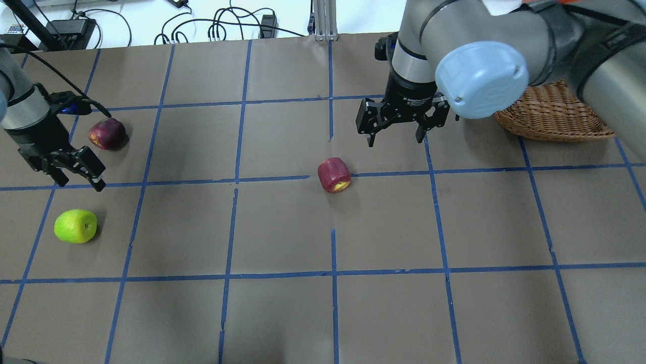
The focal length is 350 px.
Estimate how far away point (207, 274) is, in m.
0.799
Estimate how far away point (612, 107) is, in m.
0.320
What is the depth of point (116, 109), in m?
1.008
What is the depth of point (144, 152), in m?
0.944
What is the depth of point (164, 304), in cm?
77.6
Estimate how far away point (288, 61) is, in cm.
104.4
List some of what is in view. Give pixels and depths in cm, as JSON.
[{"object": "dark red apple", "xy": [107, 134], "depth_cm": 90.2}, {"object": "aluminium frame post", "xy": [325, 11], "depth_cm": 97.4}]
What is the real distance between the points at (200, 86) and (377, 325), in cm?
80.4
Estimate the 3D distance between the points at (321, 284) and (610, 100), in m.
0.607
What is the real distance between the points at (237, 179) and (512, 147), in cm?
70.0
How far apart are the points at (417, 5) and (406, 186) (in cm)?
51.7
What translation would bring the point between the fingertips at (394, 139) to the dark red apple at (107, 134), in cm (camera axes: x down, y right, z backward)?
-4.4, -68.4, -24.8
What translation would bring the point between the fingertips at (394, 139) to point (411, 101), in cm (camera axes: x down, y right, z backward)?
-3.9, -0.3, 13.7
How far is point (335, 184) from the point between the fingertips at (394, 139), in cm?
21.5
